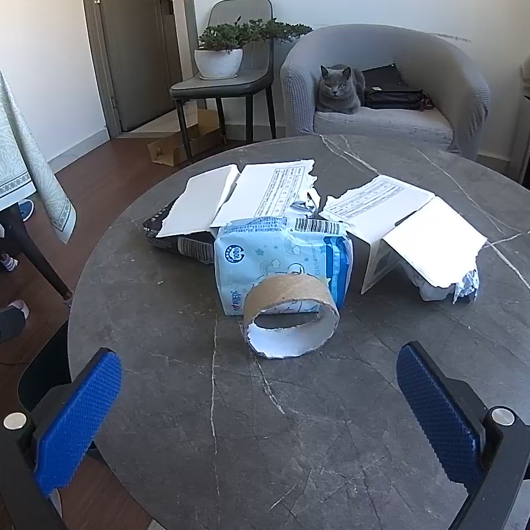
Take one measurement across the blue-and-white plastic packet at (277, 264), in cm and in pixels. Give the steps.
True size: about 7.8 cm
Edge pixels: (215, 269), (353, 258)
Size in the image = sqrt((353 - 215)^2 + (269 - 258)^2) = 138 px
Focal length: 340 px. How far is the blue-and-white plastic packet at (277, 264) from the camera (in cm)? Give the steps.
Depth = focal length * true size / size in the image = 340 * 7.8 / 138 = 19.2 cm
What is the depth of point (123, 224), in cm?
30.8
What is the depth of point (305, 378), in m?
0.172
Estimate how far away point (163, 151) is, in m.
1.828
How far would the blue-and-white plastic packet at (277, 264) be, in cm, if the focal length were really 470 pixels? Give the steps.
Depth = focal length * true size / size in the image = 470 * 7.8 / 138 = 26.6 cm
